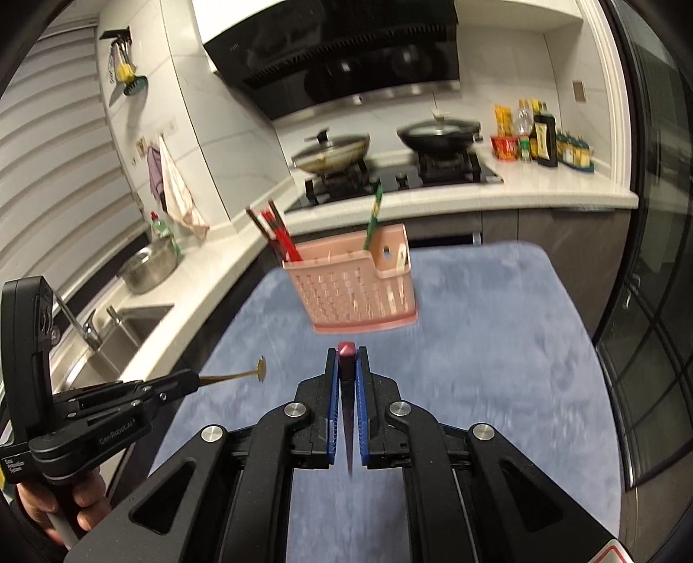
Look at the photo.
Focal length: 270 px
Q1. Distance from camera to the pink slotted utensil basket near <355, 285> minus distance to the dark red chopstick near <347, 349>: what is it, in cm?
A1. 27.8 centimetres

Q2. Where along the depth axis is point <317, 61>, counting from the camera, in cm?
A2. 76.4 centimetres

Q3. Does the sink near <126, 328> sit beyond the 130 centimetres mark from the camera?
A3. no

